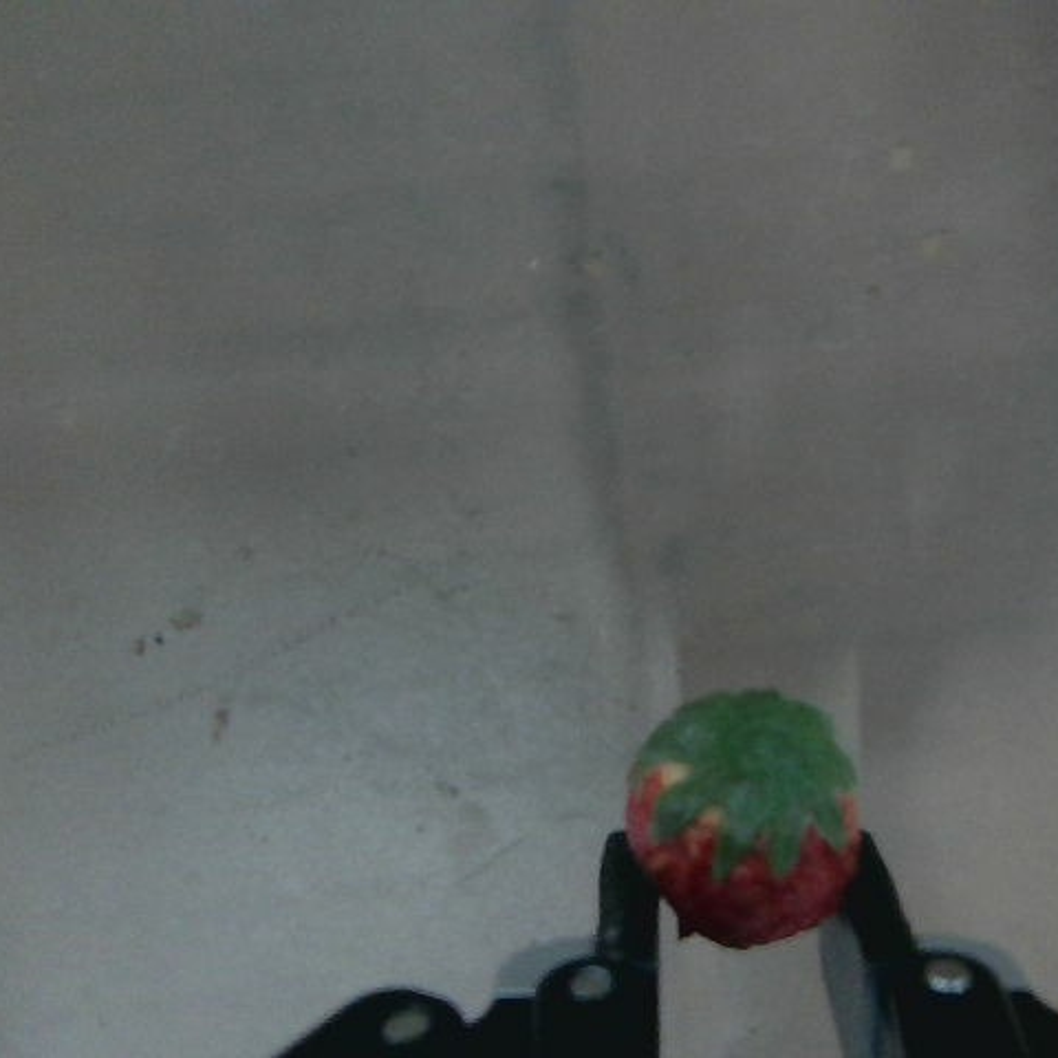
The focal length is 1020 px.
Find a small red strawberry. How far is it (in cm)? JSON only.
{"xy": [739, 821], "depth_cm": 13.0}
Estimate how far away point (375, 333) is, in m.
0.157
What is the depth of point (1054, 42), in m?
0.150
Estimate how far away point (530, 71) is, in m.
0.150
